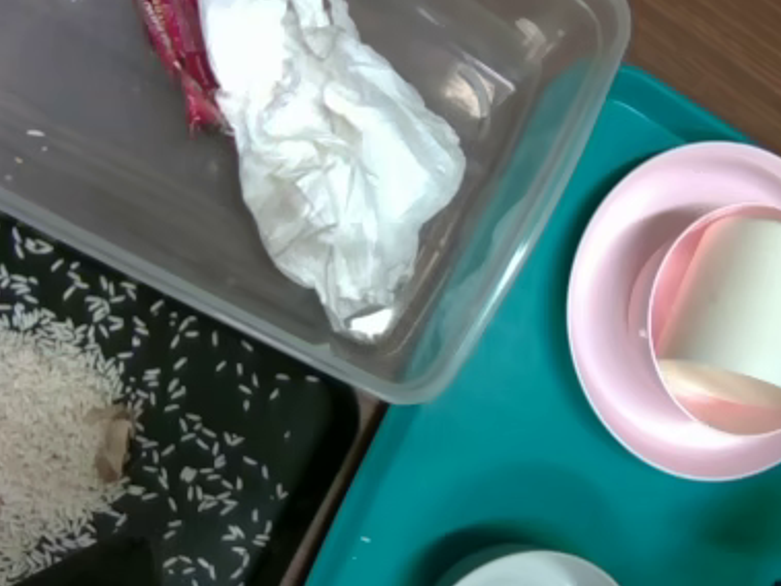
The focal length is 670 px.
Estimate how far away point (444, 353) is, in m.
0.26
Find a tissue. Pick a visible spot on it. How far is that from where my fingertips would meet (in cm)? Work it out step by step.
Where the fingertips would meet: at (473, 569), depth: about 9.5 cm
Tissue: at (351, 157), depth: about 29.6 cm
Forward = object depth - fingertip depth = 29.6 - 9.5 = 20.1 cm
Right of the fingertips: about -5.6 cm
Down from the fingertips: about -11.1 cm
Distance = sqrt(forward^2 + right^2 + down^2) = sqrt(20.1^2 + (-5.6)^2 + (-11.1)^2) = 23.6 cm
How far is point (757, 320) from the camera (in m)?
0.31
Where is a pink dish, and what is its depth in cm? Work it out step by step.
Position in the image: (705, 176)
Edges: (715, 143), (715, 479)
Span in pixels = 479 - 143 = 336 px
Actual span: about 18.8 cm
Depth = focal length * actual span / span in pixels = 670 * 18.8 / 336 = 37.5 cm
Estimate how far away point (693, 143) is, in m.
0.38
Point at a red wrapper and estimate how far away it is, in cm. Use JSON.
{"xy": [178, 13], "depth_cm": 27.6}
